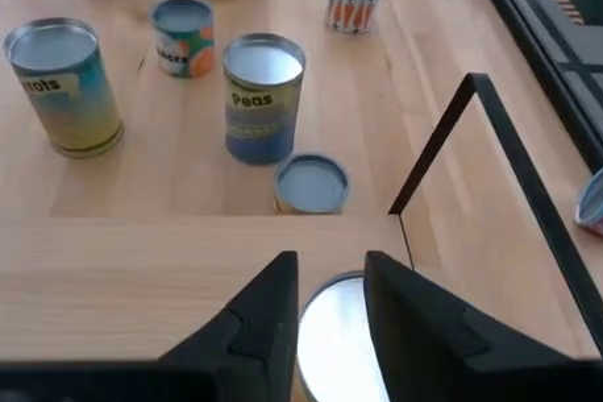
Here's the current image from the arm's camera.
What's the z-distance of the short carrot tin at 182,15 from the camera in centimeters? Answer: 43.6 centimeters
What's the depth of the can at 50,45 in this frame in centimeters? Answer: 33.2 centimeters
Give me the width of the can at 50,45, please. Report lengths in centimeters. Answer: 6.2 centimeters
